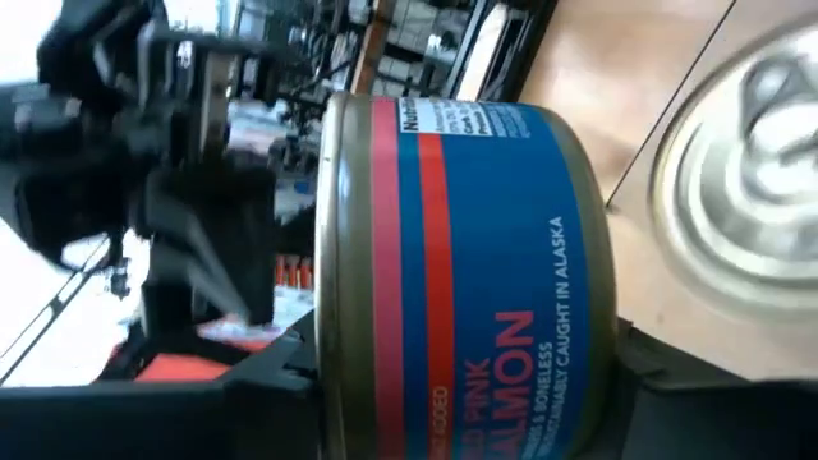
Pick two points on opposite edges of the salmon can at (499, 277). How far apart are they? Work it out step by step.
True size ≈ 4.8 cm
Endpoints: (315, 277), (612, 277)
Size in pixels = 612 - 315 = 297 px
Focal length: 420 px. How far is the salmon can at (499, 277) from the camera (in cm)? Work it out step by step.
Depth = focal length * true size / size in pixels = 420 * 4.8 / 297 = 6.8 cm
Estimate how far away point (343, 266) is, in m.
0.063
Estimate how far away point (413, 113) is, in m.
0.079
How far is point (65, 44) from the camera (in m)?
0.233
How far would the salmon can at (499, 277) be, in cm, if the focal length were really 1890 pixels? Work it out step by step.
Depth = focal length * true size / size in pixels = 1890 * 4.8 / 297 = 30.5 cm
